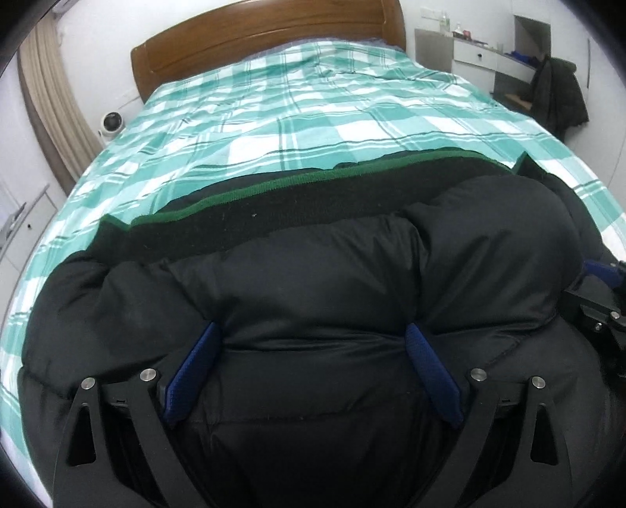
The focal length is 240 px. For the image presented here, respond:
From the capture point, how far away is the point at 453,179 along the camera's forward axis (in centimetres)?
12.8

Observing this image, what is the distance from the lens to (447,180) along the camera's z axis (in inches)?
5.08

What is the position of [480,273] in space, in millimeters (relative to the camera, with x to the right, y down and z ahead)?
(76, 6, 89)

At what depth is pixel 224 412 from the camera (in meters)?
0.072

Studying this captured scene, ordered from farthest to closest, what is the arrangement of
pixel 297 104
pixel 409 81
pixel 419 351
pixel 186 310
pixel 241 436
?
1. pixel 409 81
2. pixel 297 104
3. pixel 186 310
4. pixel 419 351
5. pixel 241 436

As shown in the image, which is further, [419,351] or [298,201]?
[298,201]

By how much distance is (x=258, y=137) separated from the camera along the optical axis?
365 millimetres

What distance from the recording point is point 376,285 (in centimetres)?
10.2

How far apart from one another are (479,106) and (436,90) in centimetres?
19.3

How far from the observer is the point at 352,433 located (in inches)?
2.77

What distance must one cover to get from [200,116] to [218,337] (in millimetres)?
752

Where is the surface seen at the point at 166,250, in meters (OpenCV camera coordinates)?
(-0.094, -0.005, 0.138)

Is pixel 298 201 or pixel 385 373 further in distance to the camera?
pixel 298 201

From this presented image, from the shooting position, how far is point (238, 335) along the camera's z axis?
0.106m

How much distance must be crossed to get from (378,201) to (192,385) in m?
0.132

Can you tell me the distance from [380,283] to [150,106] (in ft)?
4.778

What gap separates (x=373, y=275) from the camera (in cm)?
10.3

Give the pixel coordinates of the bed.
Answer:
(297, 105)

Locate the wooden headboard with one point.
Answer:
[270, 35]
